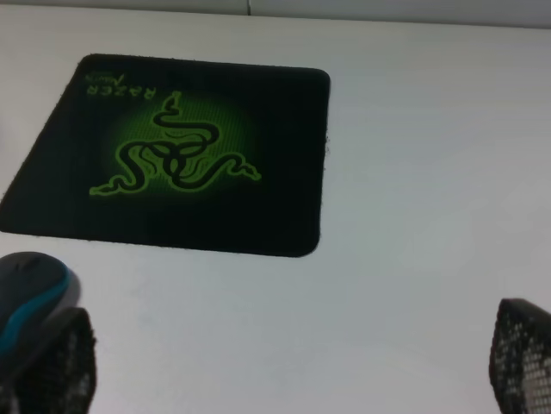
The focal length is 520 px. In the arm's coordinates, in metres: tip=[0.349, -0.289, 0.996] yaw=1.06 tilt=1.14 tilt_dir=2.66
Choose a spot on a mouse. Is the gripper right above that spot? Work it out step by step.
Mouse: pixel (33, 278)
Spot straight below the gripper: below the image
Gap right in the image ~ -0.183 m
Gap up in the image ~ 0.166 m
Image right, in the arm's axes = (cos(yaw), sin(yaw)) = (cos(1.06), sin(1.06)) = (0.489, 0.872)
Image up, in the arm's axes = (-sin(yaw), cos(yaw)) = (-0.872, 0.489)
Move = gap right * image right + gap up * image up = -0.183 * (0.489, 0.872) + 0.166 * (-0.872, 0.489) = (-0.234, -0.078) m
New position = tip + move = (0.349, -0.289) + (-0.234, -0.078) = (0.115, -0.367) m
Distance to move = sqrt((-0.234)**2 + (-0.078)**2) = 0.247 m
Lined up (within 0.02 m)? 0.247 >= 0.02, so no
